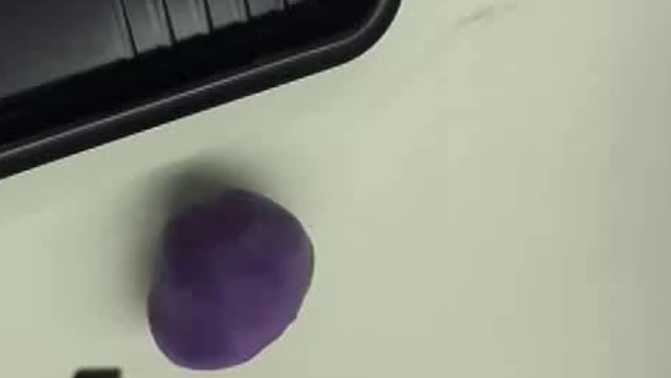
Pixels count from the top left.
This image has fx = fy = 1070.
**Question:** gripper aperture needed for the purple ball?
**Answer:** About 2.5 inches, judging by the image.

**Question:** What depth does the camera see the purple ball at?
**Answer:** Its depth is about 17.3 inches.

